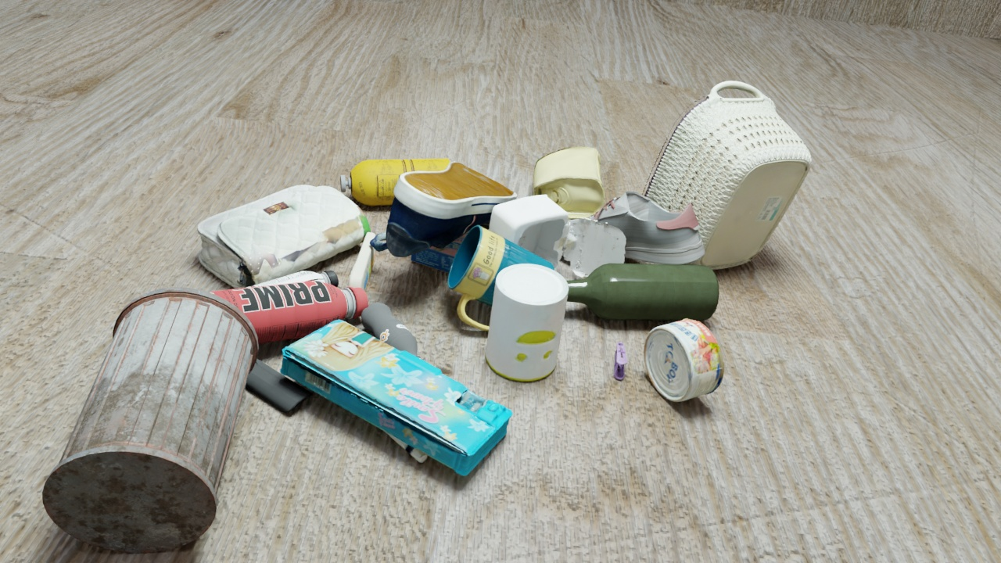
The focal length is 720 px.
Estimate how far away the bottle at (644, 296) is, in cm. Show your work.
Edge pixels: (569, 290), (719, 293)
True size ≈ 18.9 cm
Size in the image = √((719 − 569)² + (293 − 290)²) = 150 px
Distance = focal length × true size / size in the image = 720 × 18.9 / 150 = 90.7 cm
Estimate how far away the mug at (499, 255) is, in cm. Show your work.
Edge pixels: (513, 243), (469, 325)
True size ≈ 11.4 cm
Size in the image = √((513 − 469)² + (325 − 243)²) = 93 px
Distance = focal length × true size / size in the image = 720 × 11.4 / 93 = 88.3 cm
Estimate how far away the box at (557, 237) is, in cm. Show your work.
Edge pixels: (498, 205), (622, 263)
True size ≈ 18.2 cm
Size in the image = √((622 − 498)² + (263 − 205)²) = 137 px
Distance = focal length × true size / size in the image = 720 × 18.2 / 137 = 95.6 cm
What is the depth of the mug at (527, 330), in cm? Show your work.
Edge pixels: (534, 264), (516, 381)
True size ≈ 13.2 cm
Size in the image = √((534 − 516)² + (381 − 264)²) = 118 px
Distance = focal length × true size / size in the image = 720 × 13.2 / 118 = 80.5 cm
